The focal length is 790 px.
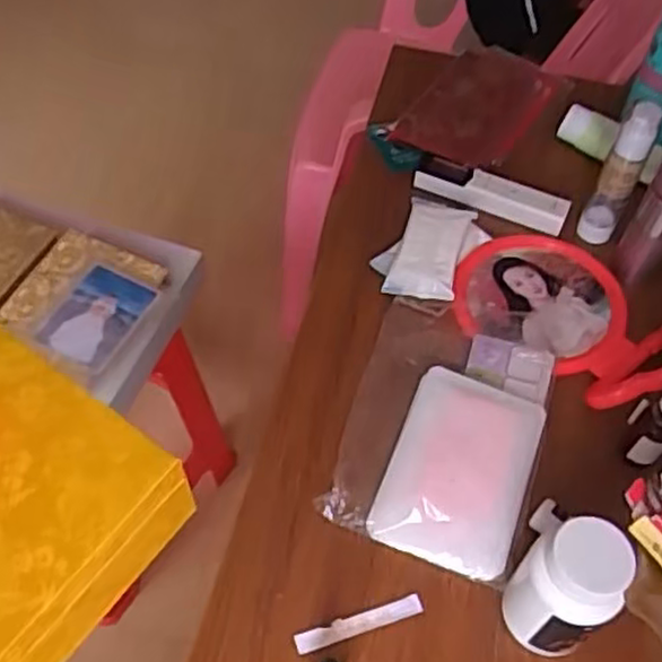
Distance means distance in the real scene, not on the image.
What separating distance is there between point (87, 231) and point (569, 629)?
74.8 centimetres

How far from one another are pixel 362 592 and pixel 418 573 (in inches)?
1.70

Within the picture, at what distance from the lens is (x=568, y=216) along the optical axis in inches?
30.07

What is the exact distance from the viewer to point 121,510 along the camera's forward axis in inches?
13.99

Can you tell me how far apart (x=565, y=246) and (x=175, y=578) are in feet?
2.83

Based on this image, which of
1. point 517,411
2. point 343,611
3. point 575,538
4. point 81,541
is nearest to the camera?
point 81,541

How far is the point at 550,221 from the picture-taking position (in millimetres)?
750

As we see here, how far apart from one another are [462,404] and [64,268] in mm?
550

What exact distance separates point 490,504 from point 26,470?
0.34 metres

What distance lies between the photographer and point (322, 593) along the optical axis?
551mm

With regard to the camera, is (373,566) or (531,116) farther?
(531,116)

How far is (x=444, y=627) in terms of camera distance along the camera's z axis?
0.55 meters

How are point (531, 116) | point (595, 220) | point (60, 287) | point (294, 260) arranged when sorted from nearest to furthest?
1. point (595, 220)
2. point (531, 116)
3. point (60, 287)
4. point (294, 260)

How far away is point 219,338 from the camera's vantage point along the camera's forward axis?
5.514 ft

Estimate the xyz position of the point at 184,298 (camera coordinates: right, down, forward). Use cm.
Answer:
(-18.1, -4.0, 98.1)

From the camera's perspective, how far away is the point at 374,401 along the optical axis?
63.3cm

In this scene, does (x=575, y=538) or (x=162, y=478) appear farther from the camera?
(x=575, y=538)

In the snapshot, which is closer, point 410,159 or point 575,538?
point 575,538

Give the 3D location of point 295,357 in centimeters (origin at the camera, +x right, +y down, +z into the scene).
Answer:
(-3.1, 2.4, 70.1)

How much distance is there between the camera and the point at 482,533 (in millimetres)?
578

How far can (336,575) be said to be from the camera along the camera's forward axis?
0.56 m

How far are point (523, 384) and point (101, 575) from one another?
39.5 centimetres

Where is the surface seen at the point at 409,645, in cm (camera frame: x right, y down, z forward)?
(5.3, 21.3, 53.8)
